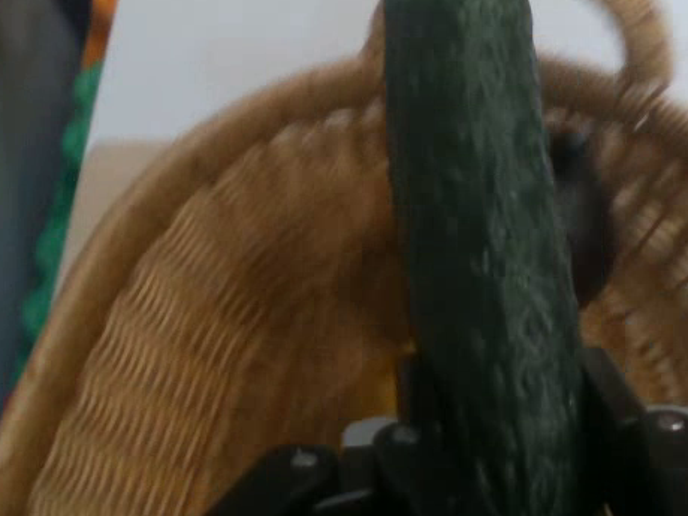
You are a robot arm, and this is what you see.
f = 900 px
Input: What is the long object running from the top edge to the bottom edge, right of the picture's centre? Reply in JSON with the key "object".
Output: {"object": "cucumber"}
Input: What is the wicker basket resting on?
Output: a white surface
Input: How far is the cucumber seen at (479, 223) from where the picture was taken? I need it in inches.
Output: Roughly 6 inches.
Input: What's the range from the camera to the surface at (497, 491)? I need it in inches.
Output: Somewhere near 6 inches.
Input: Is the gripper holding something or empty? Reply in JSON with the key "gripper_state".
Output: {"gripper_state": "holding something"}
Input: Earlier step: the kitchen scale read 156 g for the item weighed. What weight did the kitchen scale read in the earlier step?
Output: 156 g
Input: Between the surface at (498, 223) and the surface at (670, 397), which is at greater depth?
Output: I think the surface at (670, 397).
